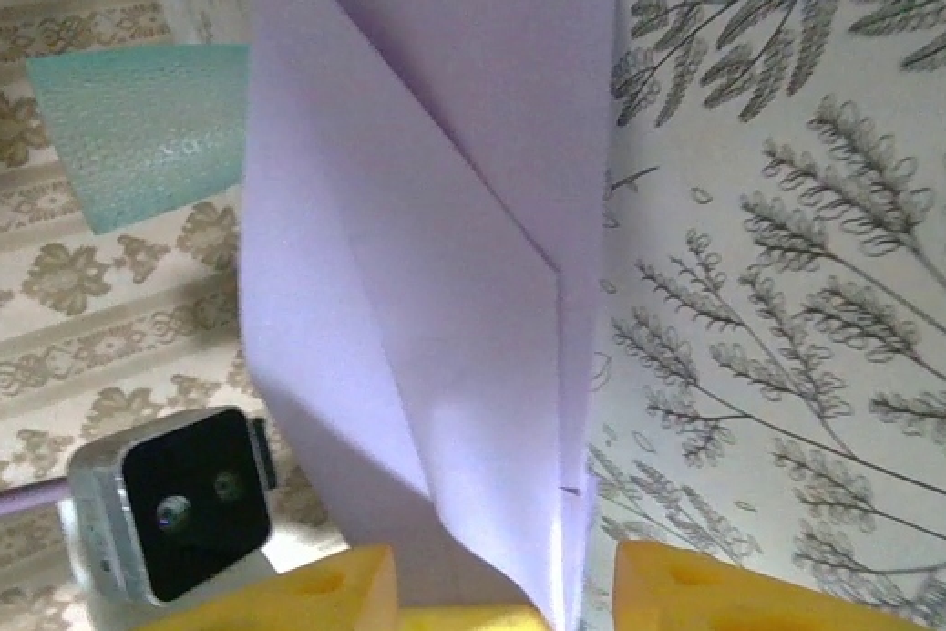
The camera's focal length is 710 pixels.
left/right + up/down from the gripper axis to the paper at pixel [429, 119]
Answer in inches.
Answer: left by 0.6 in, then up by 1.8 in
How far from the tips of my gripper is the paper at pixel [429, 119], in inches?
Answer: 3.6 in
